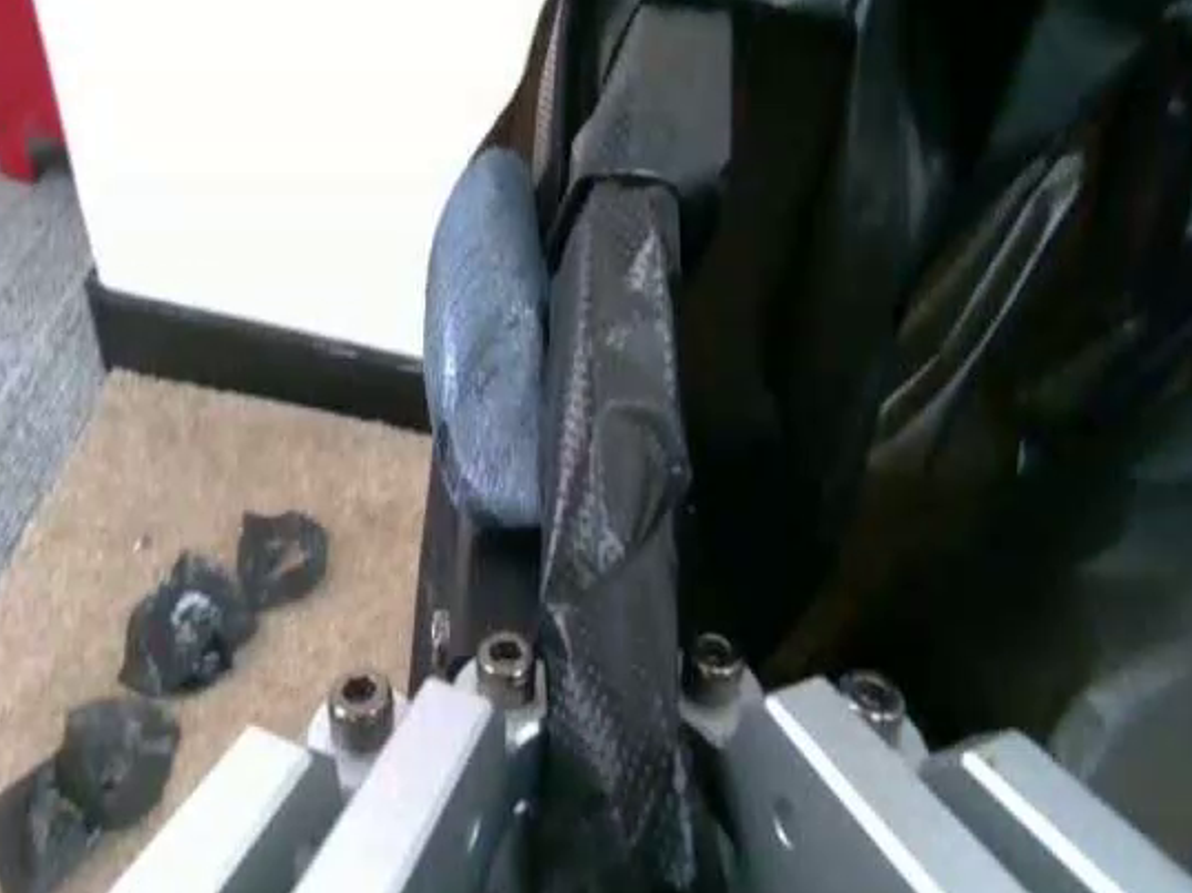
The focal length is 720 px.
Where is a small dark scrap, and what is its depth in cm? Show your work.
Position in the image: (284, 550)
Endpoints: (238, 561), (326, 561)
Apparent span = 326 - 238 = 88 px
Physical span ≈ 5.9 cm
Depth = focal length · physical span / apparent span = 720 · 5.9 / 88 = 48.3 cm
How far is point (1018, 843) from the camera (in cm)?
7.1
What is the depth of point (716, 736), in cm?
9.1
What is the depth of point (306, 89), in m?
0.434
